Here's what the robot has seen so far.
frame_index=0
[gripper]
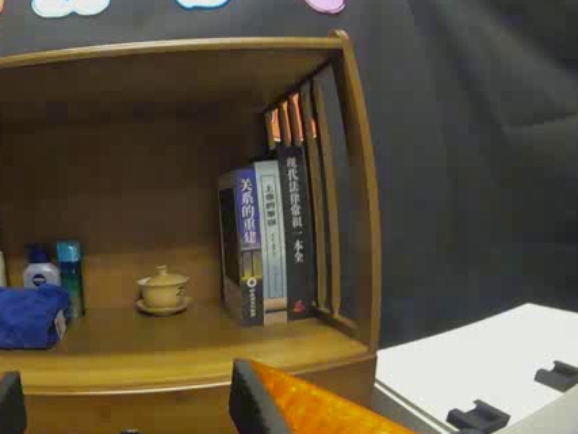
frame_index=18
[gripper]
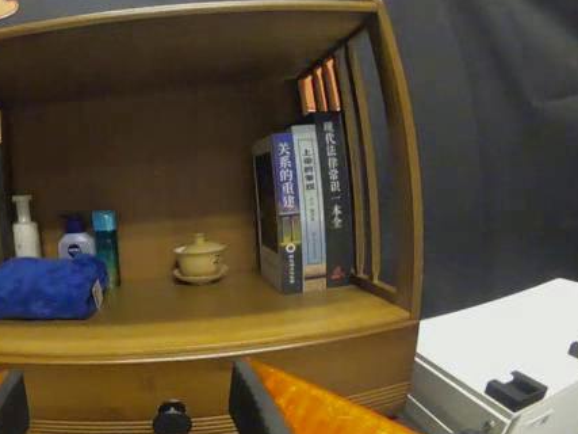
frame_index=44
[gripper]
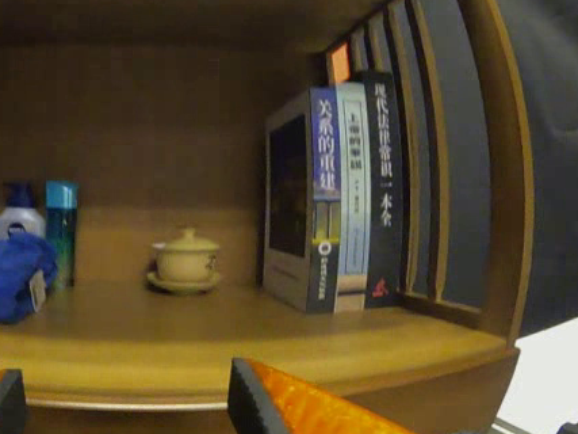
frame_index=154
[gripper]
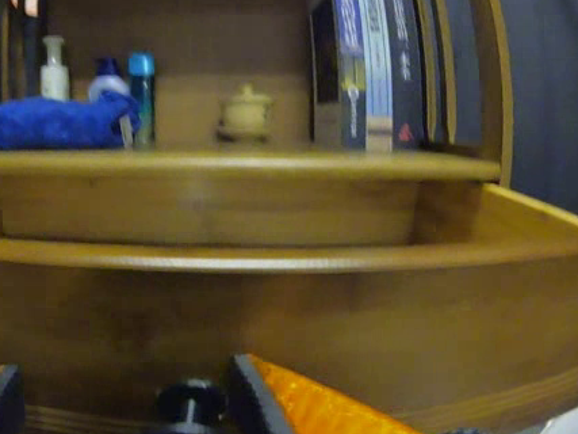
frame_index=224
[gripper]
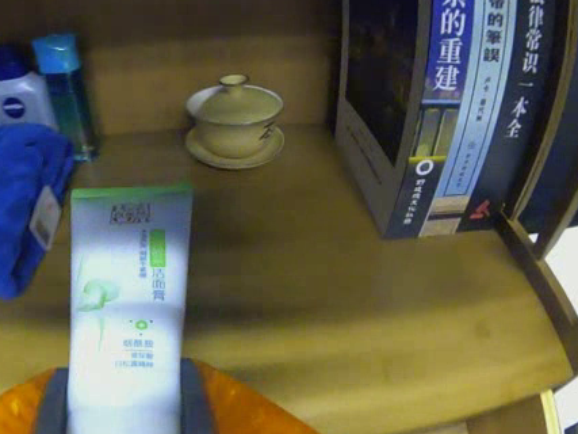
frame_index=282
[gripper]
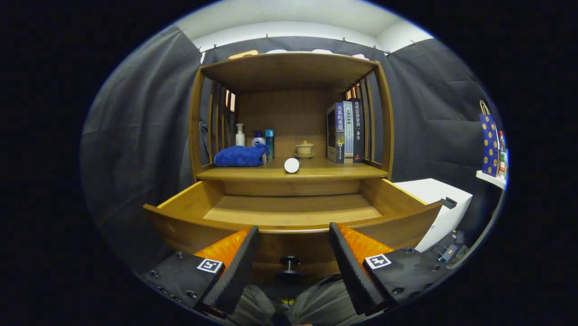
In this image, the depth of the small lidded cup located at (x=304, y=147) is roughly 582mm.
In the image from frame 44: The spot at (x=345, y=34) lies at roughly 587mm from the camera.
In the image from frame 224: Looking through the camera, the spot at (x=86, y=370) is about 115mm away.
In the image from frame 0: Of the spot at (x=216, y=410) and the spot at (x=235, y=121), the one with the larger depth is the spot at (x=235, y=121).
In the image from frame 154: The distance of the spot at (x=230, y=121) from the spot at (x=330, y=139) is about 149mm.
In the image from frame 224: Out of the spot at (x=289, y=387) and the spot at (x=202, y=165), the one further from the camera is the spot at (x=202, y=165).
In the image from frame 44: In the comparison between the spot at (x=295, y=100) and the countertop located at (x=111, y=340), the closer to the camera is the countertop located at (x=111, y=340).
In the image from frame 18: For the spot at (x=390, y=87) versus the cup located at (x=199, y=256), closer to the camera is the spot at (x=390, y=87).
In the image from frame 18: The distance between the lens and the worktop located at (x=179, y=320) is 538mm.
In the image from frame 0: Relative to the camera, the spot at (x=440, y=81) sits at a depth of 1255mm.
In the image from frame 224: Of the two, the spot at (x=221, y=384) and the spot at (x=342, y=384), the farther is the spot at (x=342, y=384).
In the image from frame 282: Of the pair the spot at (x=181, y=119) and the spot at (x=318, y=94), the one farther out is the spot at (x=181, y=119).
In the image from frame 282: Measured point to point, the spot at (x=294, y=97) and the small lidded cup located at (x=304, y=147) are 307mm apart.
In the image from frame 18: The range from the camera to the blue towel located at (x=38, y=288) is 509mm.
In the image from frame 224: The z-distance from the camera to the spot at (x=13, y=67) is 345mm.
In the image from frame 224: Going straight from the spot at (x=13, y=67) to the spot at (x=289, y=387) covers 400mm.
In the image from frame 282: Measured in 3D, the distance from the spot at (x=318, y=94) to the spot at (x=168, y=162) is 996mm.
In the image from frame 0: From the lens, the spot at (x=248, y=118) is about 837mm away.
